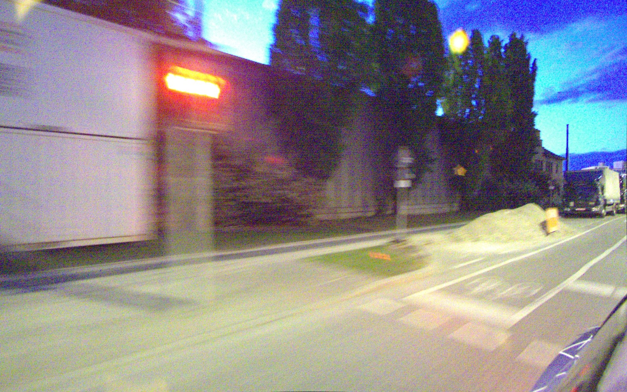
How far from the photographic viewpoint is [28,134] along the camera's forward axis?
7096 mm

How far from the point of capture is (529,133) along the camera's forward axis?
31848 mm

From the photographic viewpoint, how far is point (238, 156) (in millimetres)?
13414

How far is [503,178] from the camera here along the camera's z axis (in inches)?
1222

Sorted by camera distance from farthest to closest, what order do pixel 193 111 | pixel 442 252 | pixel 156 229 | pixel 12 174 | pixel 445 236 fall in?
pixel 156 229 → pixel 445 236 → pixel 442 252 → pixel 12 174 → pixel 193 111

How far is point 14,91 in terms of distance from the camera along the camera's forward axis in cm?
695

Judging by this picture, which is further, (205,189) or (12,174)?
(205,189)

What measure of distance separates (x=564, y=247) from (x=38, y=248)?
13951mm

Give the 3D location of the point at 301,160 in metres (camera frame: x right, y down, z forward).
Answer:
(-0.40, -1.54, 16.30)

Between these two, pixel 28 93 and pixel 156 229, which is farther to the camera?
pixel 156 229

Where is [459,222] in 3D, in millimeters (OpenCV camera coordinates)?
(8076, 1589, 17452)

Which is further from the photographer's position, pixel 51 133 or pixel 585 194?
pixel 585 194

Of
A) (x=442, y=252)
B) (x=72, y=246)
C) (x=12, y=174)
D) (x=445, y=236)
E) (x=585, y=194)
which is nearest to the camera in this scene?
(x=12, y=174)

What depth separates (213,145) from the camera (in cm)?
1260

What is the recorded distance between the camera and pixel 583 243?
1036cm

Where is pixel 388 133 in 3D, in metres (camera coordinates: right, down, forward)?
(5.53, -3.97, 22.79)

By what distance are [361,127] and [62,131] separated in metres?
16.6

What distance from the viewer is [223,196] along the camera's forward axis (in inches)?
502

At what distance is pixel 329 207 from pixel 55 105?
11146 millimetres

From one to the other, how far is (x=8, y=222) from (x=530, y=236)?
15.3 meters

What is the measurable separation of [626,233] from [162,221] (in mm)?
18795

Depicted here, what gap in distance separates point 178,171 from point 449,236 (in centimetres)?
1088

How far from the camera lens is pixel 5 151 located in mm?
6889
